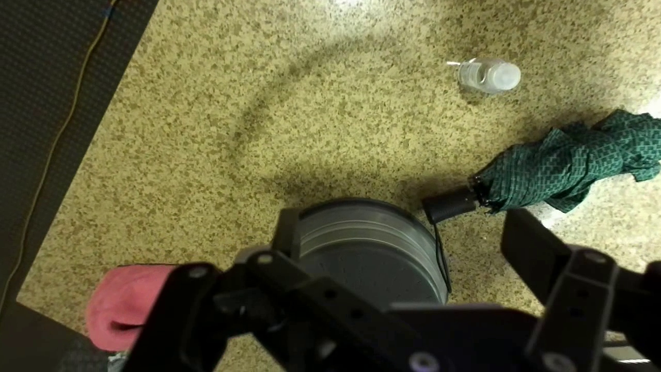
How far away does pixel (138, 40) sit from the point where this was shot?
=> 126.3 cm
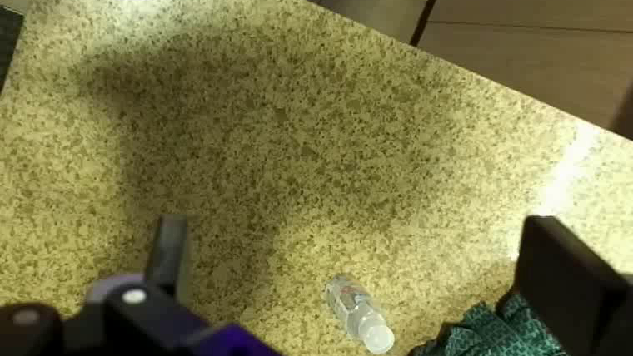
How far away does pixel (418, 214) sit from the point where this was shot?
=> 58.4 cm
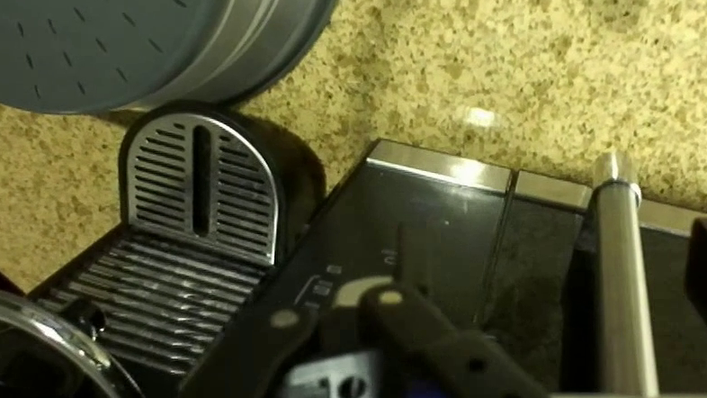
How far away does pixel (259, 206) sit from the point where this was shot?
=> 35.7 cm
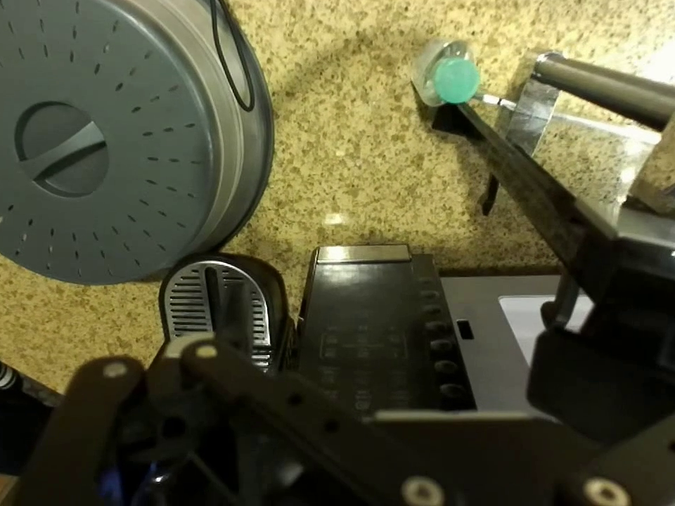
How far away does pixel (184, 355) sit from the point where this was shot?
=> 11.1 cm
